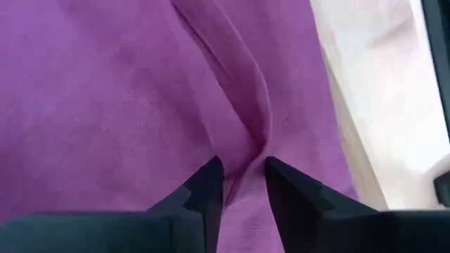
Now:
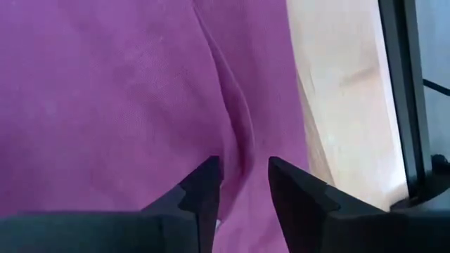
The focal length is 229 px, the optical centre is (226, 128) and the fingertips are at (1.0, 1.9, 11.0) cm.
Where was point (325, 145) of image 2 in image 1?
[357, 120]
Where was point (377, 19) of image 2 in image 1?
out of view
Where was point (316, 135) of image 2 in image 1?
[346, 111]
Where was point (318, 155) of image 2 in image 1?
[348, 132]
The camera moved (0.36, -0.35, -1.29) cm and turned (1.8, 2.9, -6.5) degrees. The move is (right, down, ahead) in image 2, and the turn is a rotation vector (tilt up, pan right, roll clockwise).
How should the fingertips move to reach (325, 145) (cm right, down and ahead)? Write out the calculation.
In image 1: (357, 120)
Lens distortion: small
With the camera's turn undone = (357, 120) rotated by (-1.8, -2.9, 6.5) degrees = (342, 141)
Parallax in x = 342 - 325 = 17 px
Pixels from centre = 342 - 226 = 116 px
Depth = (focal length * move right - pixels from centre * move ahead) / parallax = (229 * 0.36 - 116 * (-1.29)) / 17 = (82.44 - (-149.64)) / 17 = 232.08 / 17 = 13.7 cm
Right of the camera = (x - centre x) * depth / focal length = (325 - 226) * 13.7 / 229 = 5.9 cm
Down from the camera = (y - centre y) * depth / focal length = (145 - 128) * 13.7 / 229 = 1.0 cm
From the fingertips = (right, down, depth) - fingertips = (5.9, 1.0, 13.7) - (1.0, 1.9, 11.0) = (4.9, -0.9, 2.7) cm
Would the fingertips close on that exact spot? no
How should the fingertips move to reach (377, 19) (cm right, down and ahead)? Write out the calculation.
In image 1: out of view, so can't triangulate
Depth ≈ 12.0 cm
Right of the camera = (x - centre x) * depth / focal length = (377 - 226) * 12.0 / 229 = 7.9 cm
Down from the camera = (y - centre y) * depth / focal length = (19 - 128) * 12.0 / 229 = -5.7 cm
From the fingertips = (right, down, depth) - fingertips = (7.9, -5.7, 12.0) - (1.0, 1.9, 11.0) = (6.9, -7.6, 1.0) cm
Would the fingertips close on that exact spot? no
